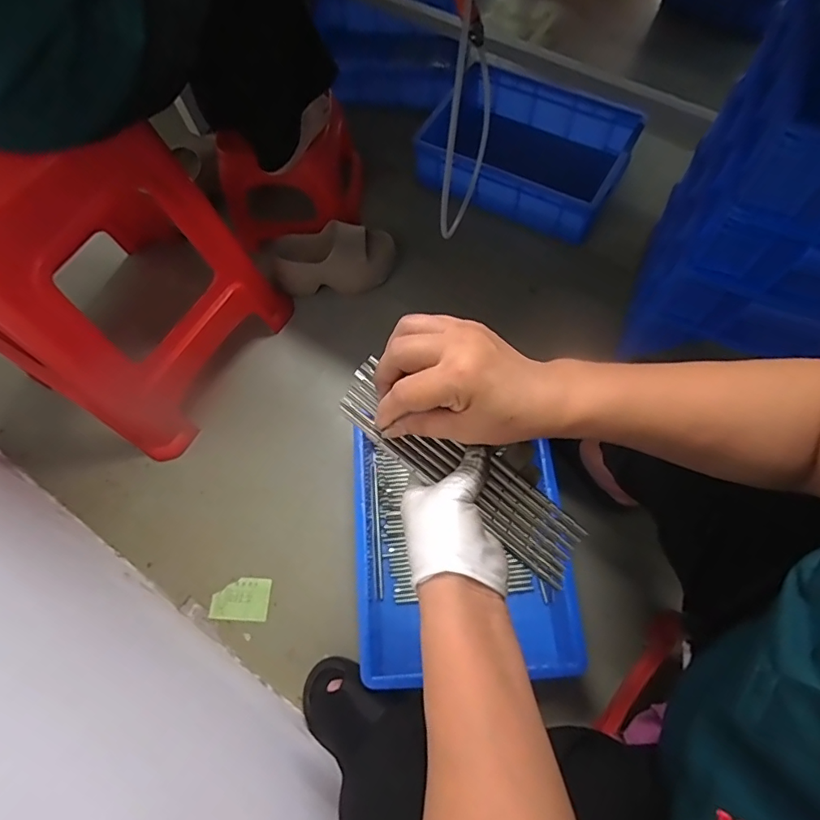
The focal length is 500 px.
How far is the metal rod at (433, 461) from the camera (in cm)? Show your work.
Endpoints: (353, 378), (570, 557)
True size: about 20.8 cm
Apparent size = sqrt((570 - 353)^2 + (557 - 378)^2) = 281 px
Depth = focal length * true size / apparent size = 500 * 20.8 / 281 = 37.0 cm
